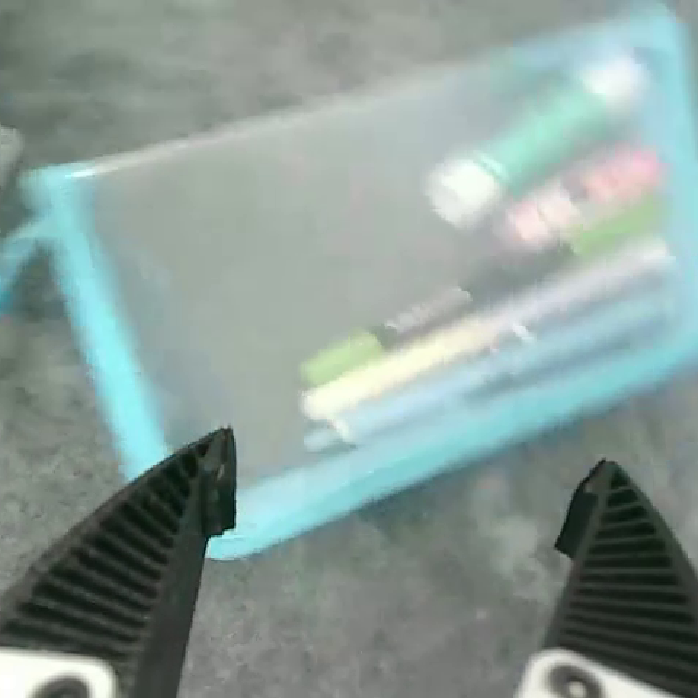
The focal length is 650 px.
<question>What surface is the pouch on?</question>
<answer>A mottled grey surface</answer>
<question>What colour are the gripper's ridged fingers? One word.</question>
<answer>Black</answer>
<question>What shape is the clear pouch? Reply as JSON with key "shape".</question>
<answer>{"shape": "rectangle"}</answer>
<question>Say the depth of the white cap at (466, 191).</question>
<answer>22.8 centimeters</answer>
